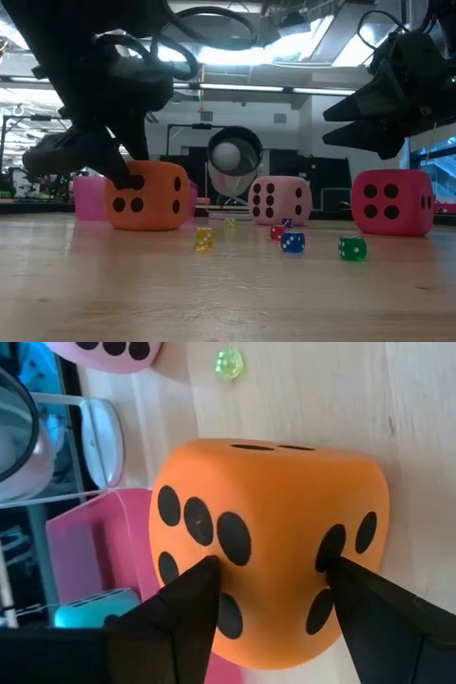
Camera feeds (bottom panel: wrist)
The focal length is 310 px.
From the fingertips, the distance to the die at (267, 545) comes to 0.022 meters.
